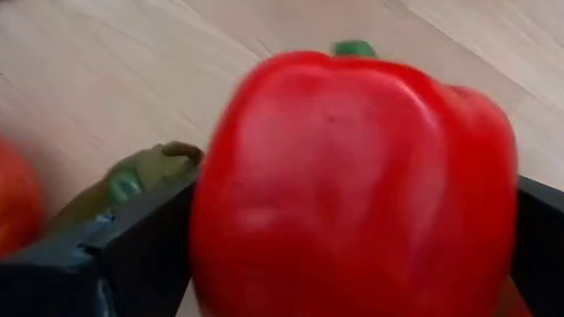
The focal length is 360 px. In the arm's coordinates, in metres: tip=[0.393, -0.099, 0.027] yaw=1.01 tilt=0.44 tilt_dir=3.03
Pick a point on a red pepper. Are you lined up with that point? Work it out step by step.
Red pepper: pixel (354, 217)
Spot straight below the gripper: (354, 179)
Error right in the image ≈ 0.005 m
Error up in the image ≈ -0.002 m
Image right, in the arm's axes = (cos(yaw), sin(yaw)) = (cos(1.01), sin(1.01)) = (0.532, 0.847)
Image up, in the arm's axes = (-sin(yaw), cos(yaw)) = (-0.847, 0.532)
Move = error right * image right + error up * image up = 0.005 * (0.532, 0.847) + (-0.002) * (-0.847, 0.532) = (0.004, 0.003) m
New position = tip + move = (0.393, -0.099) + (0.004, 0.003) = (0.397, -0.096) m
Length of the move = sqrt(0.004^2 + 0.003^2) = 0.005 m
Lined up (within 0.02 m)? 0.005 < 0.02, so yes
